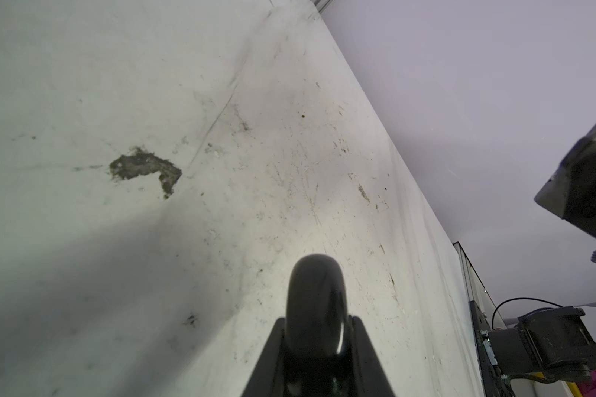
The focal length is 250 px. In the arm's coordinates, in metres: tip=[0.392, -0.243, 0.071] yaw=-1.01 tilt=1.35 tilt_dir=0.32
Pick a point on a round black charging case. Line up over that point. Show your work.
Round black charging case: at (317, 291)
Where the gripper would land: (238, 358)
Offset right in the image ≈ -0.019 m (measured in the arm's xy plane; from this camera angle, the point appears right of the landing spot)
Offset up in the image ≈ 0.004 m
Image right, in the arm's axes = (cos(yaw), sin(yaw)) = (cos(-1.01), sin(-1.01)) = (0.532, -0.847)
Image up, in the arm's axes = (-sin(yaw), cos(yaw)) = (0.847, 0.532)
Move = offset right × image right + offset up × image up = -0.019 × (0.532, -0.847) + 0.004 × (0.847, 0.532) = (-0.007, 0.018) m
Goal = tip + move = (0.392, -0.243) + (-0.007, 0.018) = (0.385, -0.225) m
Distance to move = √((-0.007)² + 0.018²) = 0.019 m
Already lined up (within 0.02 m)? 0.019 < 0.02, so yes
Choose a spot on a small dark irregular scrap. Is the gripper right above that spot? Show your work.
Small dark irregular scrap: at (142, 170)
Where the gripper would land: (238, 358)
Offset right in the image ≈ -0.075 m
Offset up in the image ≈ 0.065 m
Image right, in the arm's axes = (cos(yaw), sin(yaw)) = (cos(-1.01), sin(-1.01)) = (0.532, -0.847)
Image up, in the arm's axes = (-sin(yaw), cos(yaw)) = (0.847, 0.532)
Move = offset right × image right + offset up × image up = -0.075 × (0.532, -0.847) + 0.065 × (0.847, 0.532) = (0.015, 0.098) m
Goal = tip + move = (0.392, -0.243) + (0.015, 0.098) = (0.407, -0.145) m
Distance to move = √(0.015² + 0.098²) = 0.099 m
Lined up (within 0.02 m)? 0.099 ≥ 0.02, so no
